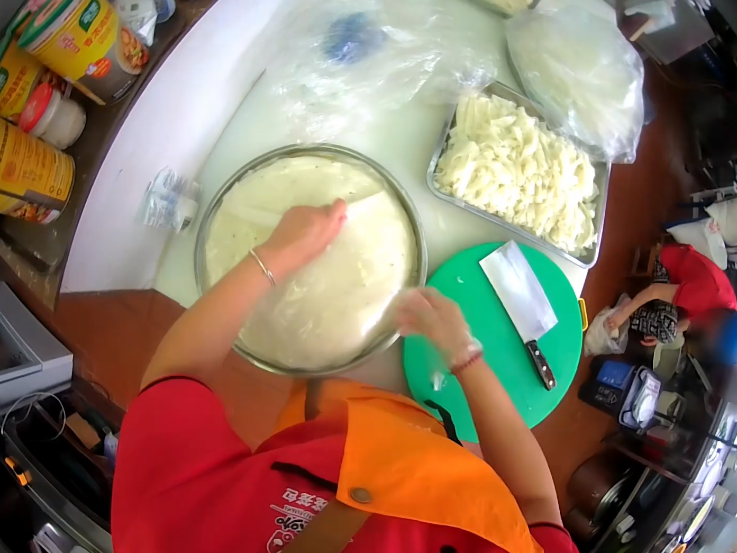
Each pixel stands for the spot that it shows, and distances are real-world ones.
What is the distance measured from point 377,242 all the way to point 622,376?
1.478m

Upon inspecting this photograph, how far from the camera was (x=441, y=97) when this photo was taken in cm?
59.0

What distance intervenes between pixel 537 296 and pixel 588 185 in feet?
1.042

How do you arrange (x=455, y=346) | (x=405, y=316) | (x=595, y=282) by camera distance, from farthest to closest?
(x=595, y=282) > (x=405, y=316) > (x=455, y=346)

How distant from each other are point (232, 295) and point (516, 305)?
0.505 meters

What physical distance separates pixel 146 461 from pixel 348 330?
410 millimetres

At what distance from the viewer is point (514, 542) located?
0.171 m

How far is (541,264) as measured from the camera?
0.614 metres

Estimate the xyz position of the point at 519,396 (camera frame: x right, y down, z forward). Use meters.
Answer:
(0.320, 0.253, 0.604)

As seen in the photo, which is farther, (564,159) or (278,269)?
(564,159)

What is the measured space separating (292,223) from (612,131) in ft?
2.608

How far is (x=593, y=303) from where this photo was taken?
141.3cm

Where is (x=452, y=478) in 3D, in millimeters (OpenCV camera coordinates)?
(71, 172, 232)

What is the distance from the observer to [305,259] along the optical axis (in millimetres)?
468

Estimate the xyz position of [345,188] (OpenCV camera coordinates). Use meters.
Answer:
(-0.041, -0.156, 0.563)

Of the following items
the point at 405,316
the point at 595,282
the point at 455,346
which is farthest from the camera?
the point at 595,282

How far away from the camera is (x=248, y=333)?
54.5 centimetres

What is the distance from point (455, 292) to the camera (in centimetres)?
59.0

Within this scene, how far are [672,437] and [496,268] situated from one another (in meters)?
2.031

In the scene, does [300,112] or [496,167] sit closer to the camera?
[300,112]

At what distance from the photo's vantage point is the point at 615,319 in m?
1.311

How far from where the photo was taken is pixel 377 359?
22.13 inches

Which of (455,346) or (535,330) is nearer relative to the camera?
(455,346)
